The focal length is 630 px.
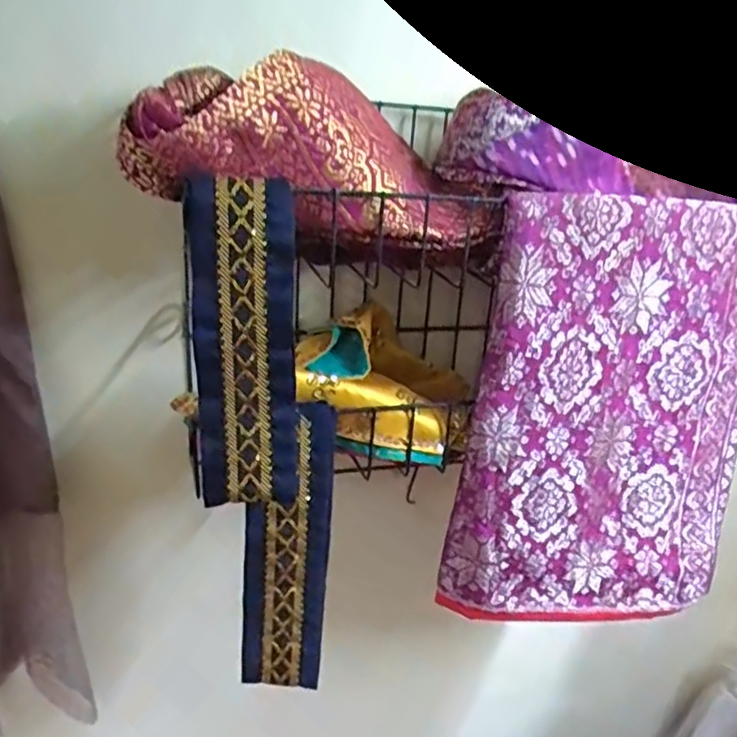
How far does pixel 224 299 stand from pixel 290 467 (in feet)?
0.324

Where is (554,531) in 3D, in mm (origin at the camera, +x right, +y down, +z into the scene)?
(129, 112, 432)

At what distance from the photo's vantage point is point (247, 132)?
0.315 meters

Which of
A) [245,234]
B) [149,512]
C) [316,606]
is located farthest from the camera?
[149,512]

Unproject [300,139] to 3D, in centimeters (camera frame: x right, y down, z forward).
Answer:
(-3.5, -12.0, 32.8)

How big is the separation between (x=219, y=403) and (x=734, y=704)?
0.682 meters

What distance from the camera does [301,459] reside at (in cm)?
36.1

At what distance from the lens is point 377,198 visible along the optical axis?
34.2cm

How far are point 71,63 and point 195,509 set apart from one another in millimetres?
315

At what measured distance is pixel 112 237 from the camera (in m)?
0.406

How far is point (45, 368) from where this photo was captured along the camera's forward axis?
41.0cm

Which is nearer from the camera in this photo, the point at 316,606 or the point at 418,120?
the point at 316,606

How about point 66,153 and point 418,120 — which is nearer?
point 66,153

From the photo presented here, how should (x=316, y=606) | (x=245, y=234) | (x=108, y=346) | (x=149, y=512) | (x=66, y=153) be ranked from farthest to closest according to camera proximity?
(x=149, y=512) > (x=108, y=346) > (x=316, y=606) > (x=66, y=153) > (x=245, y=234)

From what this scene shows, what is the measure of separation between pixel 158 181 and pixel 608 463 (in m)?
0.334

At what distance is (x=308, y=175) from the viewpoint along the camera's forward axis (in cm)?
33.6

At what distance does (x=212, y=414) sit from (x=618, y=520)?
0.298 metres

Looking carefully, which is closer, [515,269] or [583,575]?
[515,269]

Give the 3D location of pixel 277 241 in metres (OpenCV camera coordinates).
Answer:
(-0.045, -0.063, 0.312)

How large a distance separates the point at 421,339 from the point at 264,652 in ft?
0.825

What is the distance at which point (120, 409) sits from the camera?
450mm

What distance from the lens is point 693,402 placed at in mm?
433

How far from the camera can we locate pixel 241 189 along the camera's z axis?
1.011ft
